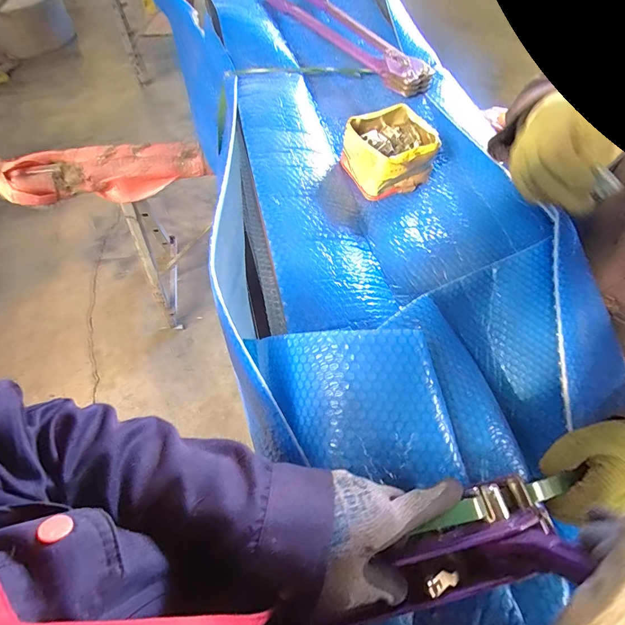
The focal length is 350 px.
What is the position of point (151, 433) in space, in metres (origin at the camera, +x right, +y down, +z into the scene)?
(-0.134, 0.100, 0.292)

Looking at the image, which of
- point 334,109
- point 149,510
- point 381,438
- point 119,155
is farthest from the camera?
point 119,155

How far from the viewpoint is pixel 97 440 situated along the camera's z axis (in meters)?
0.259

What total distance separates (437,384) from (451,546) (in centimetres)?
14.3

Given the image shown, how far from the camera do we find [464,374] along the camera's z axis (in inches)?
16.73

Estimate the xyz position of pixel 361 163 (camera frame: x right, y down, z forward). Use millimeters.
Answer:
(76, -232, 545)

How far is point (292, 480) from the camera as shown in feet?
0.924

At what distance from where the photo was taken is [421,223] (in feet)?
1.816

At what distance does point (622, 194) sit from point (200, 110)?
0.835 meters

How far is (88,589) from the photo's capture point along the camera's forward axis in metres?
0.174

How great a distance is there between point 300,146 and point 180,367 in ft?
3.273

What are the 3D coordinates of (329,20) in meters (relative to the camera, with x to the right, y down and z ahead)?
(0.041, -0.682, 0.805)

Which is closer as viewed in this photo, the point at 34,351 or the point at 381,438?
the point at 381,438

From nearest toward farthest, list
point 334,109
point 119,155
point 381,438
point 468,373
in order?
point 381,438
point 468,373
point 334,109
point 119,155

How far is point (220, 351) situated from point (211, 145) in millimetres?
720

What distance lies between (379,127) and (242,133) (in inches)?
8.94

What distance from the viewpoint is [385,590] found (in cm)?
27.2

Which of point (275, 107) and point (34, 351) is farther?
point (34, 351)

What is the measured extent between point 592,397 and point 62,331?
1546 mm

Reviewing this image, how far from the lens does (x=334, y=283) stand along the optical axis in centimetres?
44.5

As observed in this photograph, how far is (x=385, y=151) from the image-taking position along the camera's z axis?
0.550m

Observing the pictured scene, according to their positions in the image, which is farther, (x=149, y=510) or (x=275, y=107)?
(x=275, y=107)

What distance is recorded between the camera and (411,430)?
1.173 feet
